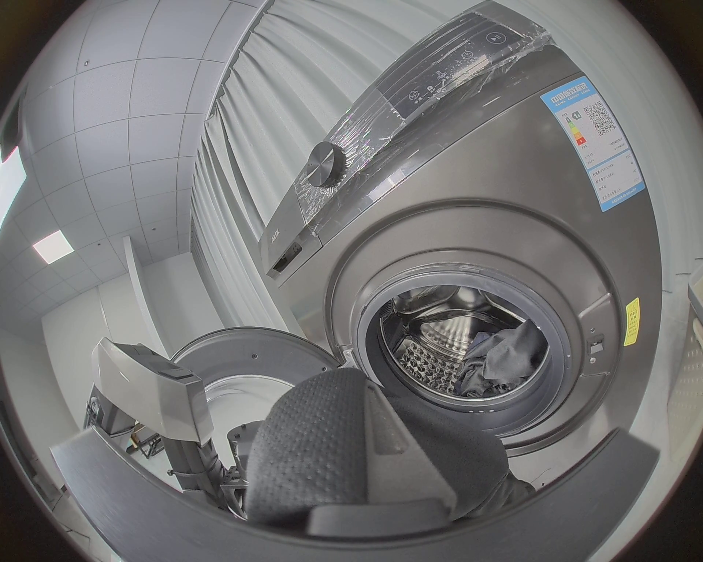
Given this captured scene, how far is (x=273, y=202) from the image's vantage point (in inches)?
45.15

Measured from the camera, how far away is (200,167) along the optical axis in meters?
1.566

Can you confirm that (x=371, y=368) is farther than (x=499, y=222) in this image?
Yes

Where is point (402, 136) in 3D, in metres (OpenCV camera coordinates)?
(0.050, -0.142, 0.158)

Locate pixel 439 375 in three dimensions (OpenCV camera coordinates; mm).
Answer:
(250, 272, 482)

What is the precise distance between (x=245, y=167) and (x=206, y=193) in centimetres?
78.9

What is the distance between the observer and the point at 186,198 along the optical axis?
2.211m

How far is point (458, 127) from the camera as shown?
0.129 metres

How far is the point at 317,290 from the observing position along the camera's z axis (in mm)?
344

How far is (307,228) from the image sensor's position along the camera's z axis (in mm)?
283

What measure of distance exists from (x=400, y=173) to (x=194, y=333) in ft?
13.890

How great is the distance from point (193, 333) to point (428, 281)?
13.836 feet

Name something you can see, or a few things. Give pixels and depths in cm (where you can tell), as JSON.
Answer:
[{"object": "drum", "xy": [502, 359], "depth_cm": 27.7}, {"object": "cloth", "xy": [472, 446]}]

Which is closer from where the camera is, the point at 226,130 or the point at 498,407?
the point at 498,407

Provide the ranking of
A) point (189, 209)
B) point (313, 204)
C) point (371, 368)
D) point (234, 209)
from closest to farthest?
point (313, 204)
point (371, 368)
point (234, 209)
point (189, 209)

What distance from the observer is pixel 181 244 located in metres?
3.015

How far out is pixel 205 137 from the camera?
1.320 m

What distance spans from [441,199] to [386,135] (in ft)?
0.283
